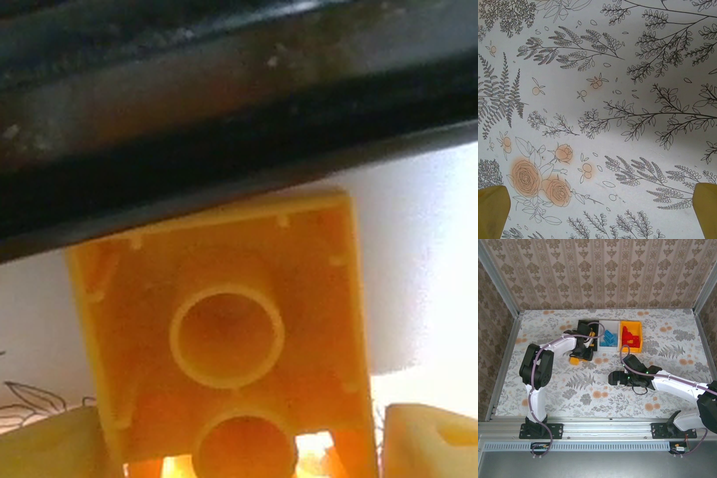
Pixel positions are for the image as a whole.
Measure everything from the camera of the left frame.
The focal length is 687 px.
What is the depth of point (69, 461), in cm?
7.5
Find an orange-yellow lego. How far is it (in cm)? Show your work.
Location: (231, 324)
Endpoints: (103, 422), (370, 397)
Size in pixels = sqrt((370 - 103)^2 + (422 - 397)^2) = 268 px
Actual size: about 3.2 cm
Distance = focal length * actual size / size in pixels = 687 * 3.2 / 268 = 8.2 cm
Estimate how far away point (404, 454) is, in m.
0.08
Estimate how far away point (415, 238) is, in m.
0.10
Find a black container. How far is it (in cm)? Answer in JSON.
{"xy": [203, 60], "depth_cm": 5.0}
